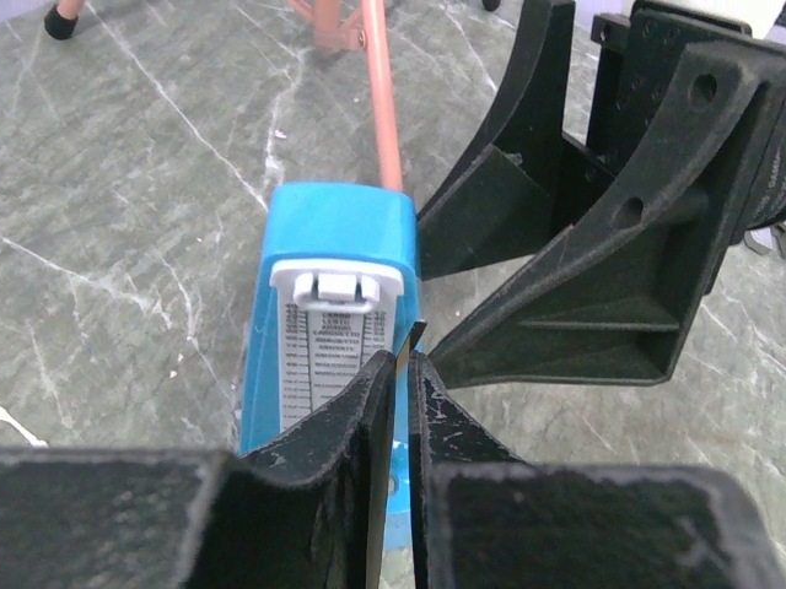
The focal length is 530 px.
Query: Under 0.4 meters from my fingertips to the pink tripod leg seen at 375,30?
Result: Yes.
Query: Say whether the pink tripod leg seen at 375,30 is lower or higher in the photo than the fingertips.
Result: Higher.
